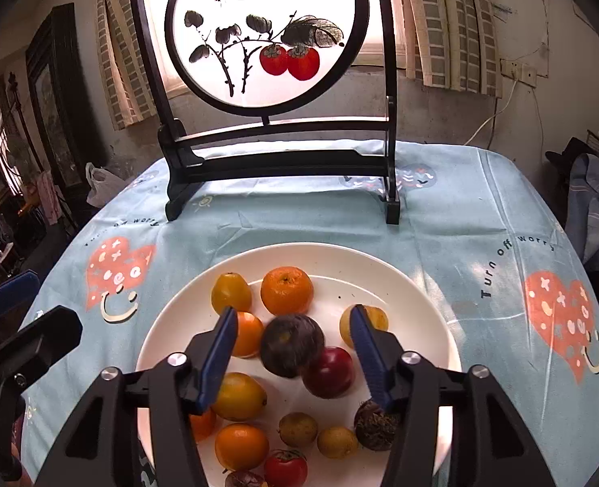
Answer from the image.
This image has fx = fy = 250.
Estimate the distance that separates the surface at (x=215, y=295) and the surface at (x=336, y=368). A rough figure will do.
~5 inches

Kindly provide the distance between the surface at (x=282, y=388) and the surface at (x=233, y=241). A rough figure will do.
~7 inches

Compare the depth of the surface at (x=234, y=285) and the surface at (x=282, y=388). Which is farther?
The surface at (x=234, y=285)

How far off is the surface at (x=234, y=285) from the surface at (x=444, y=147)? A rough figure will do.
~19 inches

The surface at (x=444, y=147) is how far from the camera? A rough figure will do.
~17 inches

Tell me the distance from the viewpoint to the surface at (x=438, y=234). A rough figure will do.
~10 inches

